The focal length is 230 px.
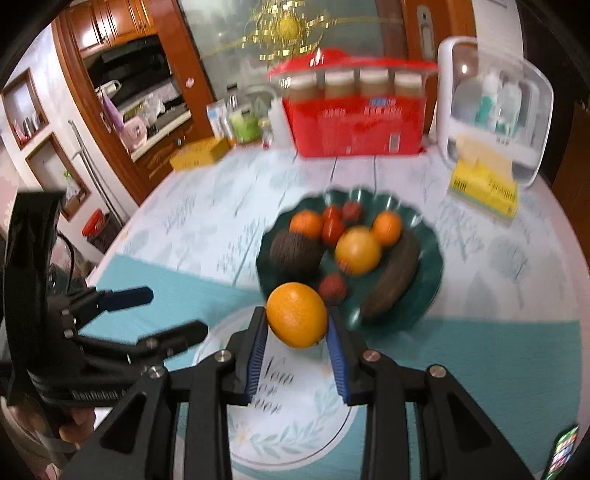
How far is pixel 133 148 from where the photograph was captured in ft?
3.521

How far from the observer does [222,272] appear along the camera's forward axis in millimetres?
330

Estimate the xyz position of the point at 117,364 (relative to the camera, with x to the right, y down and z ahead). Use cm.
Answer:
(-8.8, 5.4, 7.5)

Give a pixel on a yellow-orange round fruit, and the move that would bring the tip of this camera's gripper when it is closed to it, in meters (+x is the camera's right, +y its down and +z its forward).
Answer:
[358, 251], offset (0.068, -0.040, 0.114)

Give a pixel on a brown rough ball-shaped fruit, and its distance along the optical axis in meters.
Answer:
(295, 253), 0.252 meters

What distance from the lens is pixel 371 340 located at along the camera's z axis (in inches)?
8.86

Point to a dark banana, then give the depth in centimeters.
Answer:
(393,280), 22.6 centimeters

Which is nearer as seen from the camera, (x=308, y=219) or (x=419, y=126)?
(x=308, y=219)

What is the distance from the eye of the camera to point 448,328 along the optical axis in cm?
20.7

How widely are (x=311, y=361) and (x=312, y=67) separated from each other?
464 millimetres

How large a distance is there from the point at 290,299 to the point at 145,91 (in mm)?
2388

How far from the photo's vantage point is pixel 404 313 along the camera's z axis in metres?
0.217

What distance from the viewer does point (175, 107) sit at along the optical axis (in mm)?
1326

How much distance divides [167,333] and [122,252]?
1.590 ft

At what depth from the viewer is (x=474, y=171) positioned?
0.879 ft

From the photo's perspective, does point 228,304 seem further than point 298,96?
No

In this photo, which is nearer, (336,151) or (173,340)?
(173,340)

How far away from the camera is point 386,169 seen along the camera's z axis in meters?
0.404

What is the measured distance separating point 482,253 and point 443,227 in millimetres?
77

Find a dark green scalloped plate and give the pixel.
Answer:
[431, 254]

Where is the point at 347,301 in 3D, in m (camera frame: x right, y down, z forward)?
(0.060, 0.055, 0.255)
